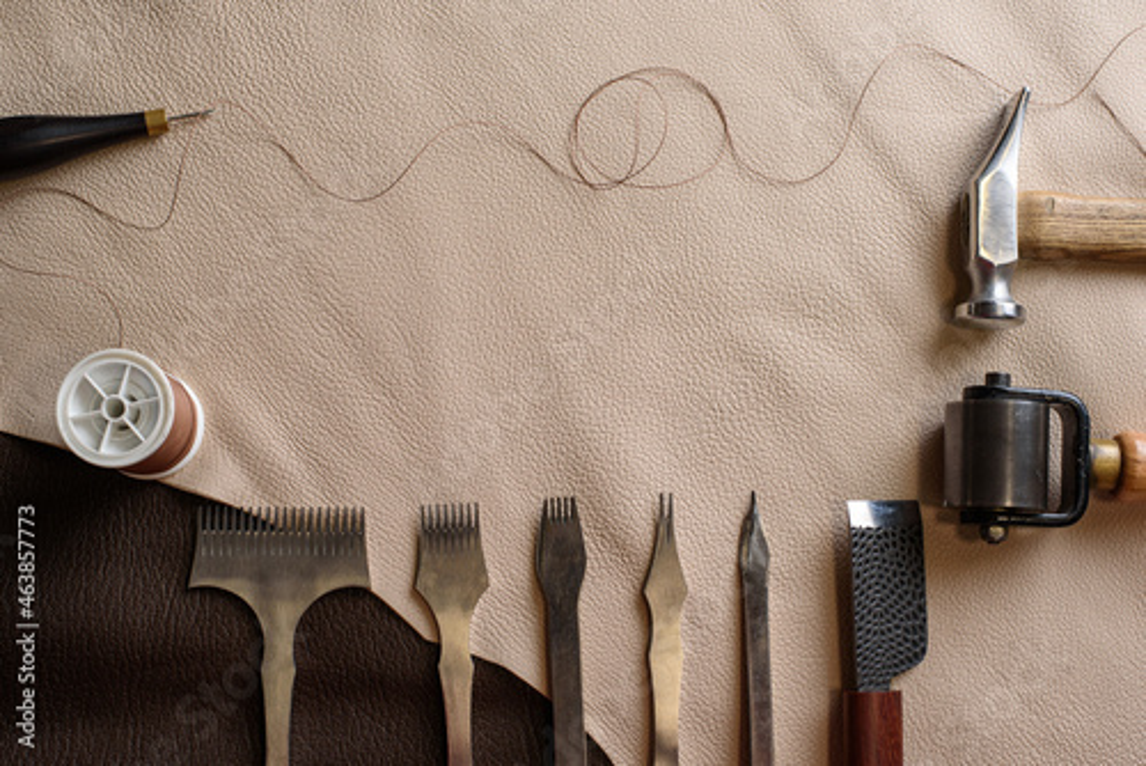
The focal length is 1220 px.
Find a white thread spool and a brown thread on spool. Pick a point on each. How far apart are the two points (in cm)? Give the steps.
White thread spool: pixel (129, 416), depth ≈ 46.6 cm
Brown thread on spool: pixel (173, 439), depth ≈ 47.3 cm
Gap across the image ≈ 1.7 cm
Depth gap = 47.3 - 46.6 = 0.7 cm
Straight-line distance = sqrt(gap across the image^2 + depth gap^2) = sqrt(1.7^2 + 0.7^2) = 1.8 cm
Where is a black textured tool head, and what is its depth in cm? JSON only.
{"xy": [888, 590], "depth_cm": 51.2}
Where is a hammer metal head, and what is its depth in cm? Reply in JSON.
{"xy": [995, 230], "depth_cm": 51.5}
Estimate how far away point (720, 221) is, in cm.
52.7
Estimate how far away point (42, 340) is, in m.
0.499
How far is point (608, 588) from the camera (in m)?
0.510
